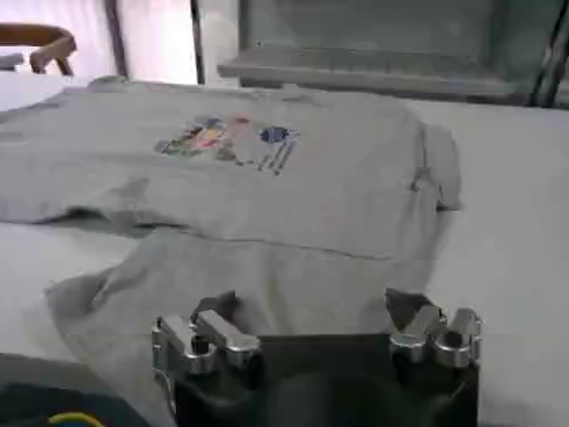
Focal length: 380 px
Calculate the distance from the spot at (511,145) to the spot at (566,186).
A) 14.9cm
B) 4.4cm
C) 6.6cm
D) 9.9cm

D

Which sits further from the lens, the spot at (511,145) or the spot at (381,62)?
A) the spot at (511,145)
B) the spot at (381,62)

B

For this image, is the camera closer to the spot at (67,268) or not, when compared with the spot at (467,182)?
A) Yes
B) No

A

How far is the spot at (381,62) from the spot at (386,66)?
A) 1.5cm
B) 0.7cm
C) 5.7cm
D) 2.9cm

C

